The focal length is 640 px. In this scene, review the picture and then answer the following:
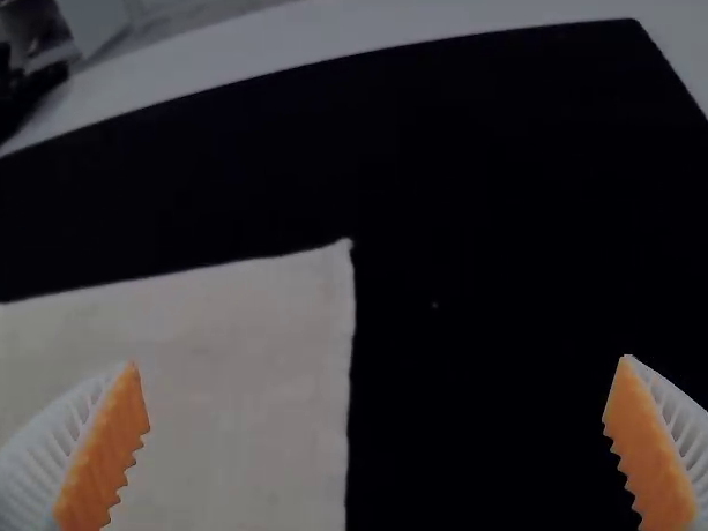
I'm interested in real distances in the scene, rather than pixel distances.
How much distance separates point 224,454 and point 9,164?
619 millimetres

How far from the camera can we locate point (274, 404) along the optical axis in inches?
14.76

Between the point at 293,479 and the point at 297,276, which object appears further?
the point at 297,276

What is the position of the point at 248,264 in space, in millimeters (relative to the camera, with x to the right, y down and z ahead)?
(-77, -1, 466)

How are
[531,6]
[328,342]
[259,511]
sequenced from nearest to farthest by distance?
[259,511]
[328,342]
[531,6]

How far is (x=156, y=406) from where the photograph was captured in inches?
15.55

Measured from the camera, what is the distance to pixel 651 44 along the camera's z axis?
1.832 feet

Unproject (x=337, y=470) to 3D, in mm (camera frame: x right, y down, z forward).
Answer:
(-9, 112, 334)

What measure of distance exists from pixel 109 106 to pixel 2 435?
514 millimetres

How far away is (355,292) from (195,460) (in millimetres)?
152

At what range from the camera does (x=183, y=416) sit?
38.5cm

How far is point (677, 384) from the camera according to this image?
1.019 feet

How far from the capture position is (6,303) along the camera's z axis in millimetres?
526

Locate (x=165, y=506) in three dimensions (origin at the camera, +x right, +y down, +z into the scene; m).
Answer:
(-0.113, 0.143, 0.341)

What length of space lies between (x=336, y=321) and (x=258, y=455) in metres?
0.102

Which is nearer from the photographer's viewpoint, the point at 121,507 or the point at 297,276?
the point at 121,507

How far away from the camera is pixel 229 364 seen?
1.331 ft

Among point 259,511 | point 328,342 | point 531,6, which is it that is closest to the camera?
point 259,511

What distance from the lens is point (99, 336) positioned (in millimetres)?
455

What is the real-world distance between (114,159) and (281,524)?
0.477 m

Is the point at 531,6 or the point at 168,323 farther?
the point at 531,6

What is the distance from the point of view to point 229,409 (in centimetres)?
38.1

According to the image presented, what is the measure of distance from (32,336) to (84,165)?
258 millimetres
